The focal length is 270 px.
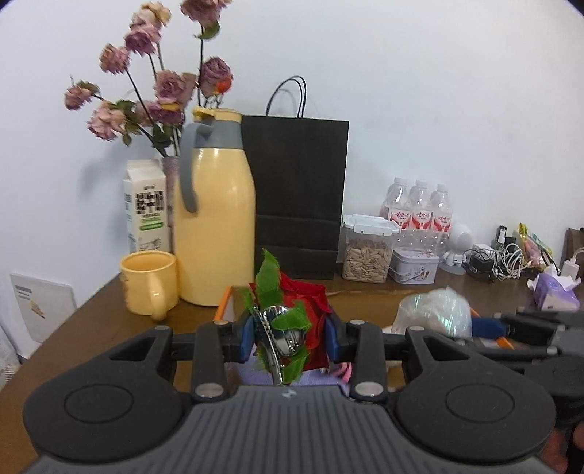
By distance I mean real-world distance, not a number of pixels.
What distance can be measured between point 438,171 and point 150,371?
0.75 meters

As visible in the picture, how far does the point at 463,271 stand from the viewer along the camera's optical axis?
2.119 ft

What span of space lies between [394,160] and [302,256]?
0.34 m

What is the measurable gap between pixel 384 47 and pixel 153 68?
1.934 feet

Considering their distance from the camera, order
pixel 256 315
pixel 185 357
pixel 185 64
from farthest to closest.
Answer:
pixel 185 64
pixel 256 315
pixel 185 357

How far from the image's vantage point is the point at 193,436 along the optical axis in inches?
1.65

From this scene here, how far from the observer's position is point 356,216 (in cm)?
62.1

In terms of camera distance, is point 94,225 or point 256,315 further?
point 94,225

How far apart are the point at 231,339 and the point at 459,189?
29.99 inches

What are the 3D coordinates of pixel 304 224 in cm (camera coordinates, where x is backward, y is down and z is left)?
(-54.7, -4.0, -2.9)

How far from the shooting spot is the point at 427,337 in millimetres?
87

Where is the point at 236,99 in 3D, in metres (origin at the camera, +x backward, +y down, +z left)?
(-0.570, -0.339, 0.127)

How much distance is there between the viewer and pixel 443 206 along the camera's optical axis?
2.057 feet

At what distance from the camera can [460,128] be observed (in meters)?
0.60

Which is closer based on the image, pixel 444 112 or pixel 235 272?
pixel 235 272

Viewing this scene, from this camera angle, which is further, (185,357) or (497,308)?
(497,308)

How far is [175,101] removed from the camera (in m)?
0.39

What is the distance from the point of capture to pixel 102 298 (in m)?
0.40

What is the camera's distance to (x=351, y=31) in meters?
0.52

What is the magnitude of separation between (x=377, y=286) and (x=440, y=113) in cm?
48.8

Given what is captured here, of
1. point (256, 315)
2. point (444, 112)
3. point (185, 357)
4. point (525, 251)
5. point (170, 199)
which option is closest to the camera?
point (185, 357)

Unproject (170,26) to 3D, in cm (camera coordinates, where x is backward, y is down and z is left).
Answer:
(-49.2, -56.9, 31.4)

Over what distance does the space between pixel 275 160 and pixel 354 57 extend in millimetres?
350
